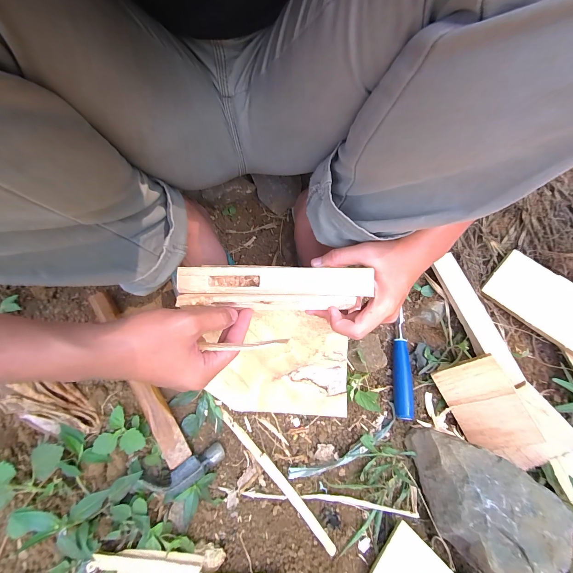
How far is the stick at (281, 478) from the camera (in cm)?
34.2
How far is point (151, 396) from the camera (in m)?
0.349
